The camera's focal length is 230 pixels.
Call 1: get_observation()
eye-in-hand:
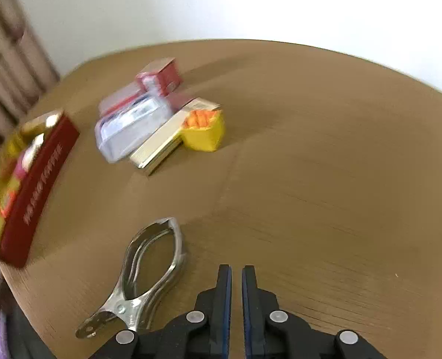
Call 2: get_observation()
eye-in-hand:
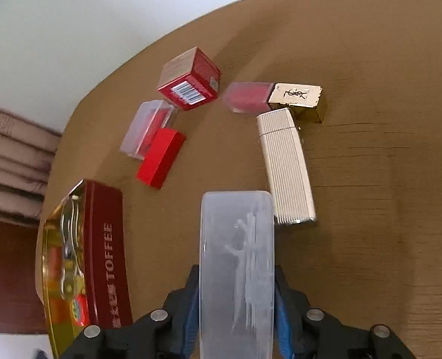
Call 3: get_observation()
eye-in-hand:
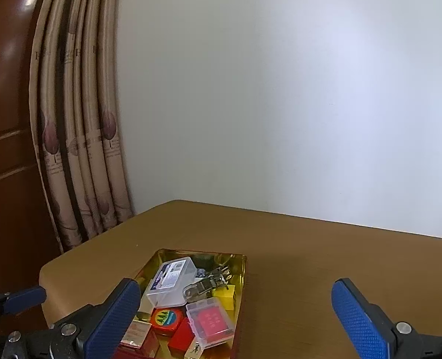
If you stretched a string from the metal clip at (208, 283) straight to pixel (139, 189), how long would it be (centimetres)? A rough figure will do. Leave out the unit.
81
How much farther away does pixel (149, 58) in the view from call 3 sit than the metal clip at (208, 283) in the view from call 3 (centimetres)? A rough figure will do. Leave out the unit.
50
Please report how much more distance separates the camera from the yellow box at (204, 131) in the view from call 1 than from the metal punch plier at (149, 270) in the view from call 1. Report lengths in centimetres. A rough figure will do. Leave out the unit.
4
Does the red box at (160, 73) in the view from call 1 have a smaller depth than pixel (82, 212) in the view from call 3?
Yes
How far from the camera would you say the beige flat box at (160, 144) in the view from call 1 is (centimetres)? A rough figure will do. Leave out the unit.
21
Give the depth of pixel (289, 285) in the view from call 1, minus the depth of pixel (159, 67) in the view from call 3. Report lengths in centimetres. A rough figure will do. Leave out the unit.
-70
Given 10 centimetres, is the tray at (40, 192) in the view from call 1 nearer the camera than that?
No
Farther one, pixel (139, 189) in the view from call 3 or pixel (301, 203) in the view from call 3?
pixel (139, 189) in the view from call 3
